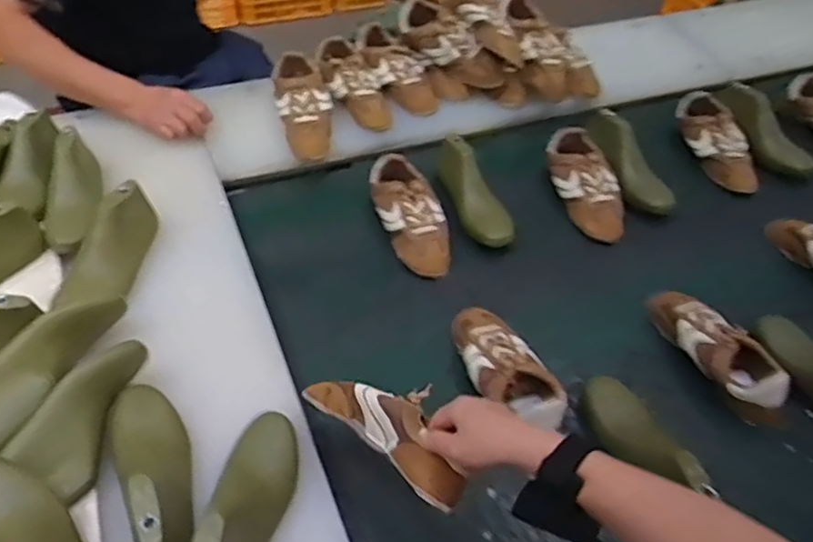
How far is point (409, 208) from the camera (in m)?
1.01
